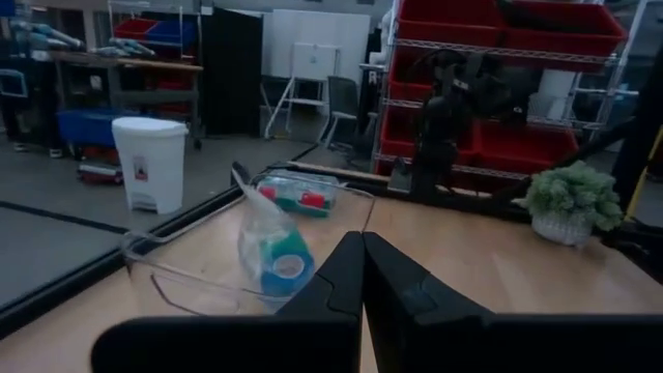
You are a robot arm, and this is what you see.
Looking at this photo, would you say the surface at (x=106, y=132) is nearer to the camera than the surface at (x=195, y=146)?
Options: No | Yes
Yes
Checking: how far is the surface at (x=232, y=38) from my camera right now?
Options: 3.20 metres | 4.76 metres
4.76 metres
When you look at this photo, can you tell me which of the two, the surface at (x=377, y=248) or the surface at (x=466, y=65), is positioned farther away from the camera that took it?
Options: the surface at (x=466, y=65) | the surface at (x=377, y=248)
the surface at (x=466, y=65)
Can you tell how far the surface at (x=362, y=125) is from the camera?
Options: 12.30 metres | 3.39 metres | 6.45 metres
3.39 metres
distance from camera to the surface at (x=513, y=136)?
Options: 1.33 metres | 0.57 metres | 2.03 metres | 0.87 metres
2.03 metres
